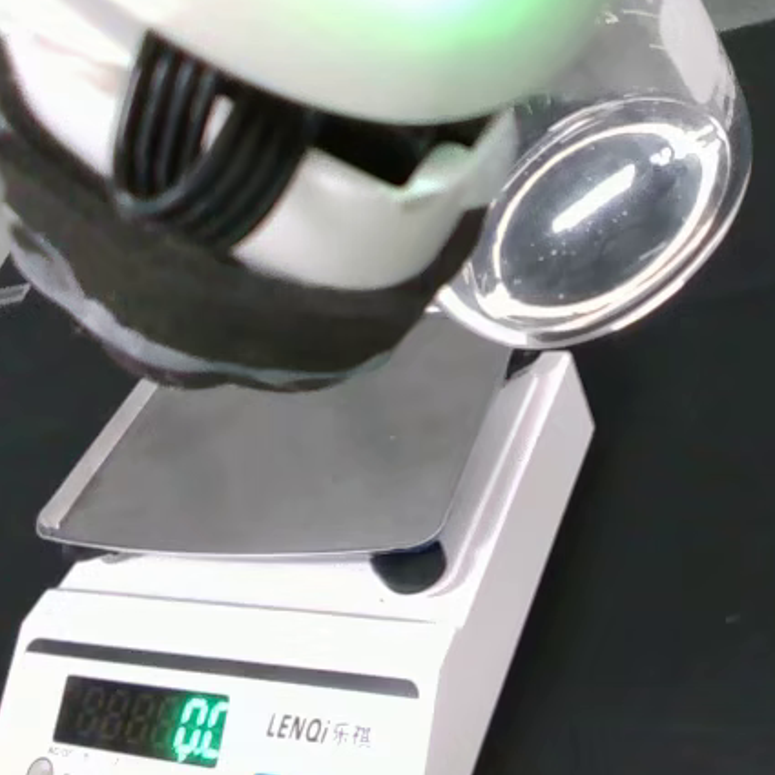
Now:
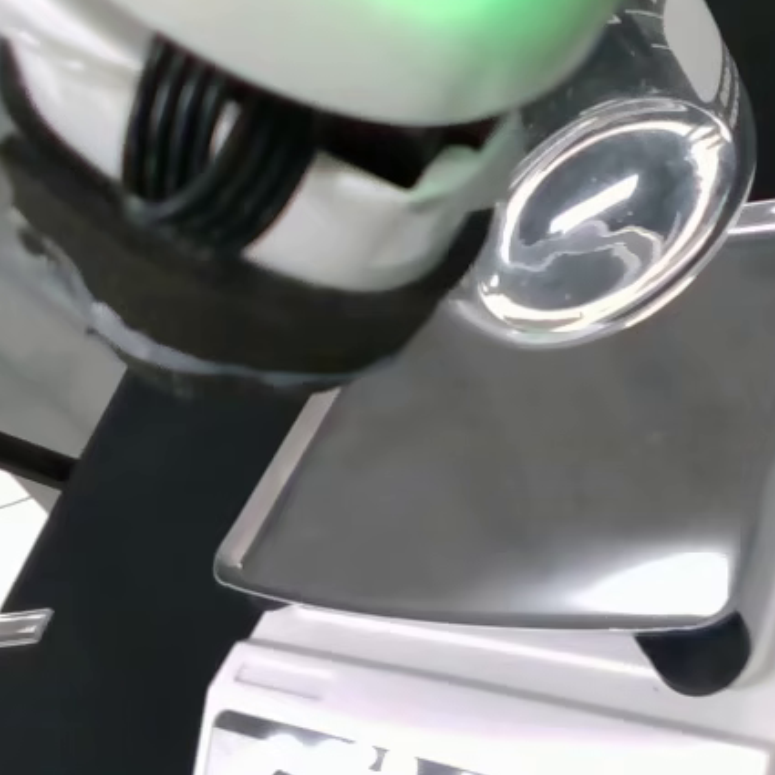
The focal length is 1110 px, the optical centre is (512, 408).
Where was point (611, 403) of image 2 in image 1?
[361, 416]
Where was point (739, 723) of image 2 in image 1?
[435, 614]
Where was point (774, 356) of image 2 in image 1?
[476, 387]
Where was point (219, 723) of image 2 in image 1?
[31, 648]
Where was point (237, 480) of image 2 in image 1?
[26, 493]
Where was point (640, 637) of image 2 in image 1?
[372, 554]
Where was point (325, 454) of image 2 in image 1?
[130, 449]
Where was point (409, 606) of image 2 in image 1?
[200, 546]
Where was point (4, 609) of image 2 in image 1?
out of view
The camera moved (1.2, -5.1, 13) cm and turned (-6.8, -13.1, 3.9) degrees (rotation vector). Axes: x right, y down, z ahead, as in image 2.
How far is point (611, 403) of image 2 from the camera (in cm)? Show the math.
Match in image 1: (361, 416)
Lens distortion: small
Without the rotation = (361, 416) rotated by (6.8, 13.1, -3.9) degrees = (612, 285)
Shift in y = 285 − 403 = -118 px
Pixels from centre = 285 − 408 = -123 px
Depth = (focal length × move down − pixels from centre × move ahead) / shift = (1110 × (-5.1) − (-123) × 13) / (-118) = (-5661 − (-1599)) / (-118) = -4062 / (-118) = 34.4 cm
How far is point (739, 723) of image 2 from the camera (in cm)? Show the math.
Match in image 1: (435, 614)
Lens distortion: small
Without the rotation = (435, 614) rotated by (6.8, 13.1, -3.9) degrees = (700, 477)
Shift in y = 477 − 723 = -246 px
Pixels from centre = 477 − 408 = 69 px
Depth = (focal length × move down − pixels from centre × move ahead) / shift = (1110 × (-5.1) − 69 × 13) / (-246) = (-5661 − 897) / (-246) = -6558 / (-246) = 26.7 cm
